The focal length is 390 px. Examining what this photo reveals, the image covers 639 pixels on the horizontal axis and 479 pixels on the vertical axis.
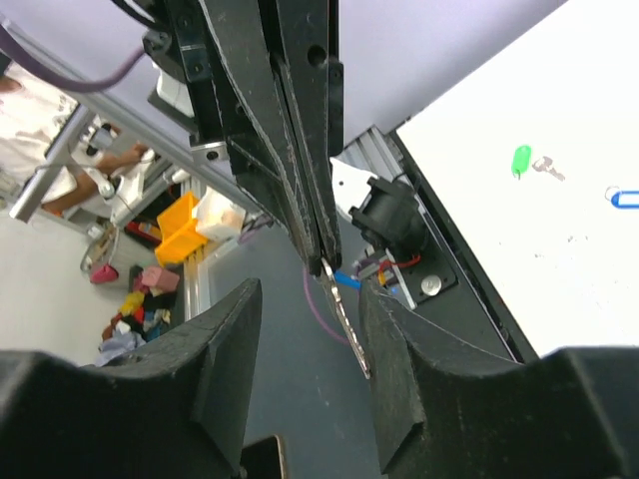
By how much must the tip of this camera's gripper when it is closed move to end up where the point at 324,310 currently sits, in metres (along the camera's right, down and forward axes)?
(0.016, 0.104, 0.515)

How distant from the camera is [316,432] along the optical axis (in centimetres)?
57.8

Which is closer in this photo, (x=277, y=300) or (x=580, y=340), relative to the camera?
(x=580, y=340)

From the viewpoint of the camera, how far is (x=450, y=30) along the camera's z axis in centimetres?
67.9

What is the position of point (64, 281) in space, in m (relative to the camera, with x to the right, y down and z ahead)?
(-1.551, 0.269, 2.385)

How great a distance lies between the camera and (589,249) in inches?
18.17

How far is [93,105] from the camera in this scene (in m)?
0.588

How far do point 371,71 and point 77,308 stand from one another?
7.798 feet

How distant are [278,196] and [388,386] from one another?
0.340ft

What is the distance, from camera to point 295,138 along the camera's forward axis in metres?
0.147

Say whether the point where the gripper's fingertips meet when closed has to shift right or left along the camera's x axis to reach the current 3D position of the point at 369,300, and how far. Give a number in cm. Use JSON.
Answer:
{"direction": "right", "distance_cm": 1.9}

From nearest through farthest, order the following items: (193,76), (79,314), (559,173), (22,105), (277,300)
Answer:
(193,76)
(559,173)
(277,300)
(22,105)
(79,314)

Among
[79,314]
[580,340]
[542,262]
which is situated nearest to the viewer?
[580,340]

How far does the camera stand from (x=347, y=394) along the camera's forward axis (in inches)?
22.55

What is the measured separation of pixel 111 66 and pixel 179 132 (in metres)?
0.139

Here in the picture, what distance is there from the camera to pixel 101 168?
1294 mm

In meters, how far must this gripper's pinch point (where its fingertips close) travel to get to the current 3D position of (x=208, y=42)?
0.105

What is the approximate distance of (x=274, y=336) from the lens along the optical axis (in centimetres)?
71.0

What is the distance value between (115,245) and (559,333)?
2593 millimetres

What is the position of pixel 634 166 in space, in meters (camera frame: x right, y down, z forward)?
(0.384, -0.087, 0.471)

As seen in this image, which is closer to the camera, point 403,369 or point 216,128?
point 403,369

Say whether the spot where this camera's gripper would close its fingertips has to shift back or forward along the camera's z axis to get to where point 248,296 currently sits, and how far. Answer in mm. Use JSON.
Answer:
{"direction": "back", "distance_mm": 29}

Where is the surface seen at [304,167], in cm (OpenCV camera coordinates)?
(-0.5, -2.7, 14.7)

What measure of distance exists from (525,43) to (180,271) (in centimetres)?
242.2

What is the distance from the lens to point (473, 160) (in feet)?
2.017

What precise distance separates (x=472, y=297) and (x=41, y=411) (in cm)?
54.5
